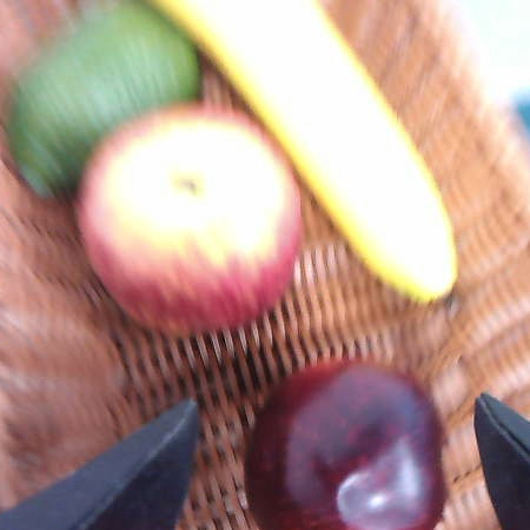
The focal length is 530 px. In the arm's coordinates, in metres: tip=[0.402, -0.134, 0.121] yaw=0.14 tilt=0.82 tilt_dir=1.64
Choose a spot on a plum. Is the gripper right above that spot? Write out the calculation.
Plum: at (344, 461)
Where the gripper would land: (336, 430)
Offset right in the picture ≈ 0.002 m
Offset up in the picture ≈ -0.008 m
Picture right, in the arm's axes = (cos(yaw), sin(yaw)) = (cos(0.14), sin(0.14)) = (0.990, 0.140)
Picture up, in the arm's axes = (-sin(yaw), cos(yaw)) = (-0.140, 0.990)
Move = offset right × picture right + offset up × picture up = 0.002 × (0.990, 0.140) + (-0.008) × (-0.140, 0.990) = (0.003, -0.008) m
Goal = tip + move = (0.402, -0.134) + (0.003, -0.008) = (0.405, -0.142) m
Distance to move = √(0.003² + (-0.008)²) = 0.009 m
Lined up (within 0.02 m)? 0.009 < 0.02, so yes
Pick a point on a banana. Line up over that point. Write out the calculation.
Banana: at (324, 130)
Where the gripper would land: (336, 430)
Offset right in the picture ≈ -0.004 m
Offset up in the picture ≈ 0.107 m
Picture right, in the arm's axes = (cos(yaw), sin(yaw)) = (cos(0.14), sin(0.14)) = (0.990, 0.140)
Picture up, in the arm's axes = (-sin(yaw), cos(yaw)) = (-0.140, 0.990)
Move = offset right × picture right + offset up × picture up = -0.004 × (0.990, 0.140) + 0.107 × (-0.140, 0.990) = (-0.019, 0.105) m
Goal = tip + move = (0.402, -0.134) + (-0.019, 0.105) = (0.383, -0.029) m
Distance to move = √((-0.019)² + 0.105²) = 0.107 m
Lined up already (within 0.02 m)? 0.107 ≥ 0.02, so no
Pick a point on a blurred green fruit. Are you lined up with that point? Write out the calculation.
Blurred green fruit: at (100, 92)
Where the gripper would land: (336, 430)
Offset right in the picture ≈ -0.081 m
Offset up in the picture ≈ 0.111 m
Picture right, in the arm's axes = (cos(yaw), sin(yaw)) = (cos(0.14), sin(0.14)) = (0.990, 0.140)
Picture up, in the arm's axes = (-sin(yaw), cos(yaw)) = (-0.140, 0.990)
Move = offset right × picture right + offset up × picture up = -0.081 × (0.990, 0.140) + 0.111 × (-0.140, 0.990) = (-0.096, 0.099) m
Goal = tip + move = (0.402, -0.134) + (-0.096, 0.099) = (0.306, -0.035) m
Distance to move = √((-0.096)² + 0.099²) = 0.138 m
Lined up (within 0.02 m)? 0.138 ≥ 0.02, so no
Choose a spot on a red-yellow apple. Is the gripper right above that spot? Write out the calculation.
Red-yellow apple: at (191, 218)
Where the gripper would land: (336, 430)
Offset right in the picture ≈ -0.043 m
Offset up in the picture ≈ 0.056 m
Picture right, in the arm's axes = (cos(yaw), sin(yaw)) = (cos(0.14), sin(0.14)) = (0.990, 0.140)
Picture up, in the arm's axes = (-sin(yaw), cos(yaw)) = (-0.140, 0.990)
Move = offset right × picture right + offset up × picture up = -0.043 × (0.990, 0.140) + 0.056 × (-0.140, 0.990) = (-0.050, 0.049) m
Goal = tip + move = (0.402, -0.134) + (-0.050, 0.049) = (0.352, -0.085) m
Distance to move = √((-0.050)² + 0.049²) = 0.070 m
Lined up (within 0.02 m)? 0.070 ≥ 0.02, so no
